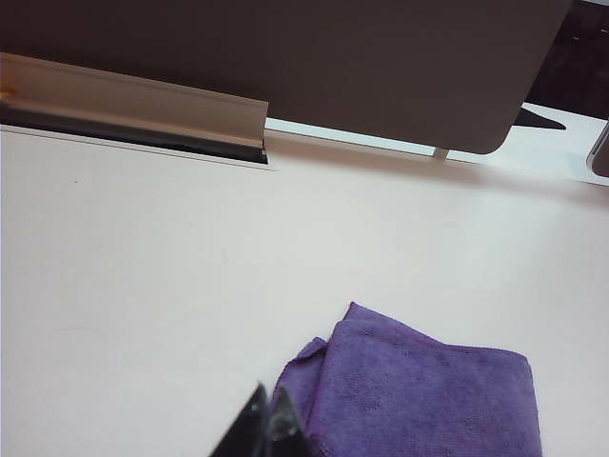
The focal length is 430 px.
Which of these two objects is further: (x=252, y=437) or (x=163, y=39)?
(x=163, y=39)

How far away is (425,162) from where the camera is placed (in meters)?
0.72

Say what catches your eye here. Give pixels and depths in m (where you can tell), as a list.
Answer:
- cloth (429, 400): 0.273 m
- cable channel (132, 105)

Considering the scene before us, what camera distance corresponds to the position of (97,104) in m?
0.59

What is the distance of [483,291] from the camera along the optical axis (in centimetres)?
42.2

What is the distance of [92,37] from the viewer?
1.857 ft

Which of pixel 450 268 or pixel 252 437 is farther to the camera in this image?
pixel 450 268

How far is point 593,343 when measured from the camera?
0.39 meters

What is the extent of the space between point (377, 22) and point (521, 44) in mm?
228

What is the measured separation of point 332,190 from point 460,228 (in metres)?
0.16

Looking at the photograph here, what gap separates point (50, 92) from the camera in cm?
57.0

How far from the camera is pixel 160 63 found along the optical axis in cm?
59.4

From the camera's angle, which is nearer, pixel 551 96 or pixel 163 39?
pixel 163 39

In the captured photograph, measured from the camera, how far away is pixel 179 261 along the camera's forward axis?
35.5 centimetres

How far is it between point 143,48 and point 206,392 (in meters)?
0.50

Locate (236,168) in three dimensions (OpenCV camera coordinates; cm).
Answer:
(-9.4, -7.5, 53.0)

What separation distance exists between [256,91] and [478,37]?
0.33m

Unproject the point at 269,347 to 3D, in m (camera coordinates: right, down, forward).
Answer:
(-0.030, 0.081, 0.297)
